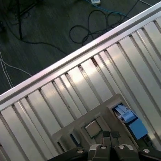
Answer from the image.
<question>Does the disk @ (138, 129) measure wider than 2 in across?
A: Yes
B: No</question>
<answer>B</answer>
<question>What depth does the camera see the disk @ (138, 129) at?
A: 4 in
B: 2 in
C: 9 in</question>
<answer>C</answer>
